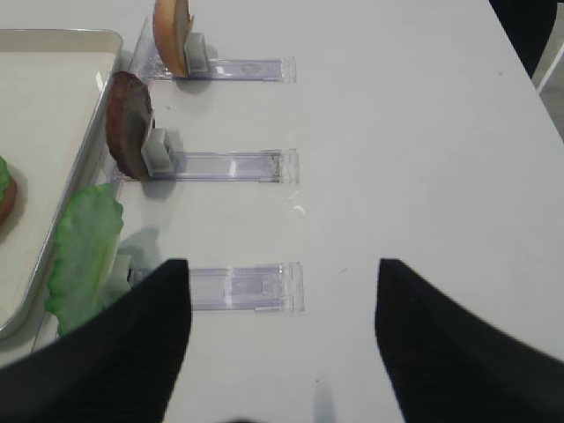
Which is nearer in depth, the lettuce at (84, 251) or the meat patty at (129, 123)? The lettuce
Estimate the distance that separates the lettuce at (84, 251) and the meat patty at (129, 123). 11.8 cm
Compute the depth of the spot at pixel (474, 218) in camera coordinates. 38.3 cm
